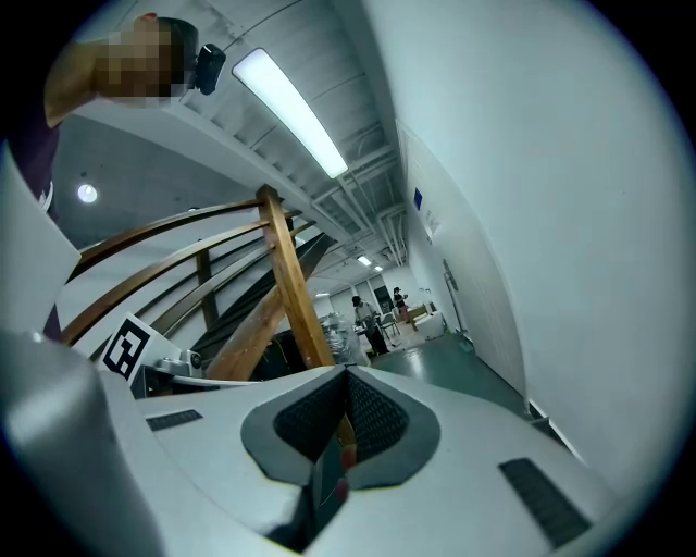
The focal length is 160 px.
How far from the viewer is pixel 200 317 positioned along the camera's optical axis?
5.311 feet

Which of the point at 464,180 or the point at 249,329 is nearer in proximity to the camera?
the point at 464,180

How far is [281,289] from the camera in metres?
1.185

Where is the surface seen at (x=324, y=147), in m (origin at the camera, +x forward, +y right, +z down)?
(1.086, -0.189, -1.088)

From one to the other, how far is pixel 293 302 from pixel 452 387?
5.425 feet

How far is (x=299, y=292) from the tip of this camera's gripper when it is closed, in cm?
112.7

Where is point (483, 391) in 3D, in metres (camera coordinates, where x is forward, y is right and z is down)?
(0.954, 1.114, 0.899)

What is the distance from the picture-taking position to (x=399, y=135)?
1.030 meters

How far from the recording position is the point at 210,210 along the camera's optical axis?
2.434ft

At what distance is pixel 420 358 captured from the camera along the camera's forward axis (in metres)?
2.319

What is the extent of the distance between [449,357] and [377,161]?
2589mm

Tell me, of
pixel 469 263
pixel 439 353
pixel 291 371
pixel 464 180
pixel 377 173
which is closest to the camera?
pixel 464 180

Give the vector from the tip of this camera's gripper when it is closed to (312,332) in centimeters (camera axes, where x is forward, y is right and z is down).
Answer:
(100.5, -24.4, 30.4)

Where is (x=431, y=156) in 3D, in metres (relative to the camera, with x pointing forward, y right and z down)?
(0.818, 0.530, -0.804)

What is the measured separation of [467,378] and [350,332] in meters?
1.356

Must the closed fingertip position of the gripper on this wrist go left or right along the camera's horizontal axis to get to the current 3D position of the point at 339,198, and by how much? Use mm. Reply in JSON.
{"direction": "left", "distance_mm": 98}

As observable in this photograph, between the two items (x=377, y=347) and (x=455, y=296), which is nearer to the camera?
(x=455, y=296)

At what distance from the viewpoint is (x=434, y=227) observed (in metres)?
1.463

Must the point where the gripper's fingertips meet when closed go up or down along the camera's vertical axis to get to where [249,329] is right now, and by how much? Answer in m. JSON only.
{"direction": "down", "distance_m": 0.221}

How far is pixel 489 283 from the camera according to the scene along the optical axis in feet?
2.717

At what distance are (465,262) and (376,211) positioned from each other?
6.204ft

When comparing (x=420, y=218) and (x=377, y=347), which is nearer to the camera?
(x=420, y=218)

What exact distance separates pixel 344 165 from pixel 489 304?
5.490 ft

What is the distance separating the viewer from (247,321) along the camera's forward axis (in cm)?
85.6

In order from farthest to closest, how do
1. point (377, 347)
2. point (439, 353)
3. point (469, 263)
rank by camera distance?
point (377, 347), point (439, 353), point (469, 263)

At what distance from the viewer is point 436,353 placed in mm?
2202

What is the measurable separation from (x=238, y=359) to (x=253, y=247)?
2677 mm
